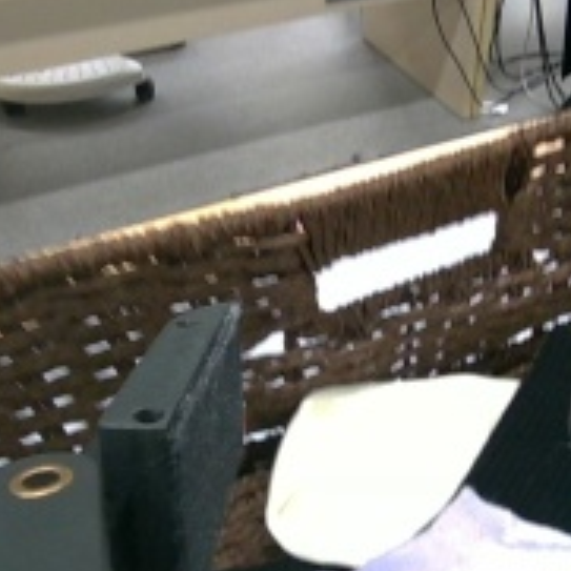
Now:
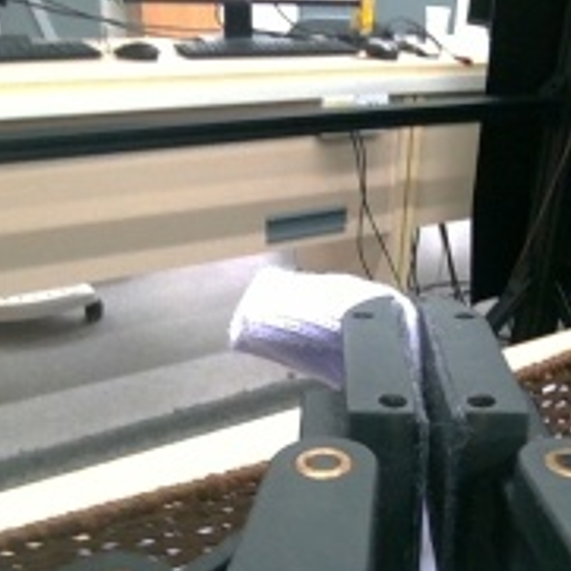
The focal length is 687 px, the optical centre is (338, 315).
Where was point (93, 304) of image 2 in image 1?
[142, 83]
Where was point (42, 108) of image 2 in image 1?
out of view
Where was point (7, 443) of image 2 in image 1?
[64, 229]
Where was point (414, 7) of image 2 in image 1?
out of view
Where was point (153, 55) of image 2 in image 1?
out of view
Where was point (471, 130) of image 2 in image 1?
out of view
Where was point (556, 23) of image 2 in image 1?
out of view
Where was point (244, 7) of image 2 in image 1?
out of view
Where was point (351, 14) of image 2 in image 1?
out of view
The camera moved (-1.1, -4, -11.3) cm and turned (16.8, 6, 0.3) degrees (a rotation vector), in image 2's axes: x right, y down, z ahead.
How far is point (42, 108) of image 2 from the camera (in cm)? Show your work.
Same point in image 1: out of view, so can't triangulate
Estimated depth ≈ 124.9 cm
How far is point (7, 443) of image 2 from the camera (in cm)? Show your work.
Same point in image 1: (64, 229)
Lens distortion: small
With the camera's turn undone = (64, 229) rotated by (-16.8, -6, -0.3) degrees = (-26, 435)
Disparity in x = -26 − 7 = -33 px
Pixels from centre = -26 − 338 = -364 px
Depth = (focal length × move right − pixels from centre × move ahead) ÷ disparity = (687 × (-1.1) − (-364) × (-11.3)) ÷ (-33) = (-755.7 − 4113.2) ÷ (-33) = -4868.9 ÷ (-33) = 147.5 cm
